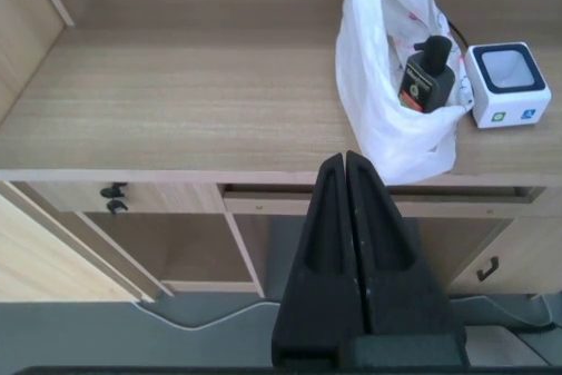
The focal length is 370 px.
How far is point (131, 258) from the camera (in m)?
0.872
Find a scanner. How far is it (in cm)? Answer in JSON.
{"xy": [505, 82], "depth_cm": 52.0}
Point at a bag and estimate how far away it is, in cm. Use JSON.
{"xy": [381, 119], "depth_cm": 41.3}
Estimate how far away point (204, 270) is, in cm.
106.6
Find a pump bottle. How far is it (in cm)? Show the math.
Pixel: (426, 75)
Edges: (406, 66), (454, 80)
Span in pixels = sqrt((454 - 406)^2 + (80 - 66)^2) = 50 px
Actual span: about 6.4 cm
Distance from the camera = focal length * actual span / span in pixels = 370 * 6.4 / 50 = 47.4 cm
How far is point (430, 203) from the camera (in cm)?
59.9
